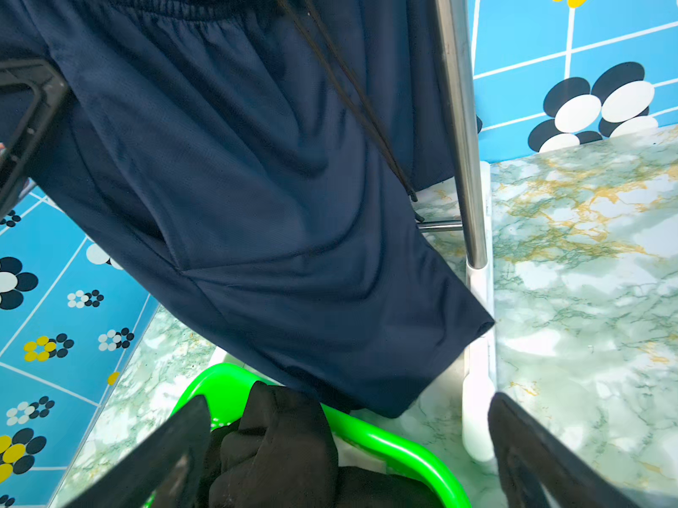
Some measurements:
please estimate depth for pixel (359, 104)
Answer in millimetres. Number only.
258
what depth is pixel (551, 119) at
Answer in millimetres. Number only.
434
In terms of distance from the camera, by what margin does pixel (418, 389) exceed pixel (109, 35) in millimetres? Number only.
150
